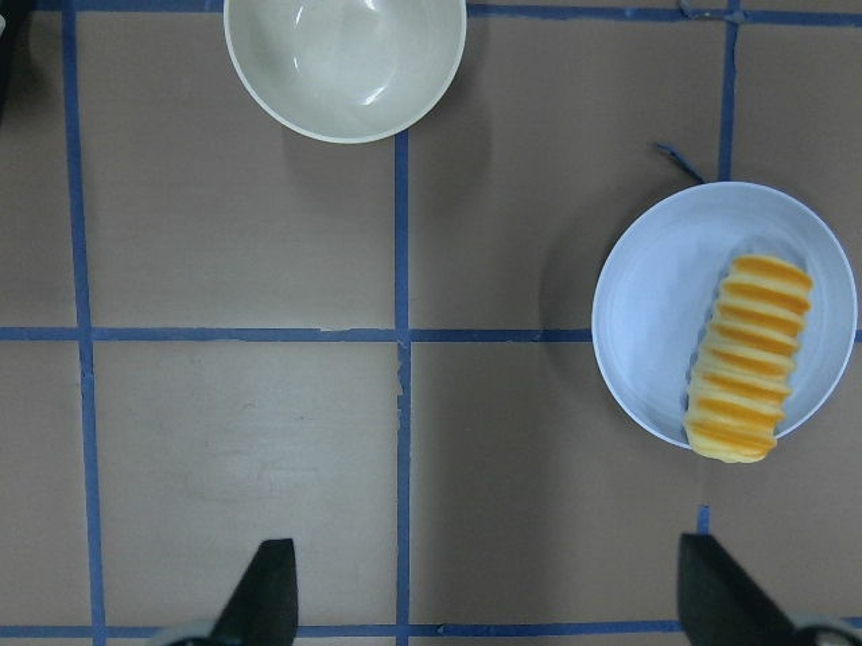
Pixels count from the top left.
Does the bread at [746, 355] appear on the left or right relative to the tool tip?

right

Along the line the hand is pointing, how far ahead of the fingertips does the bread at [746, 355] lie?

around 28.0 cm

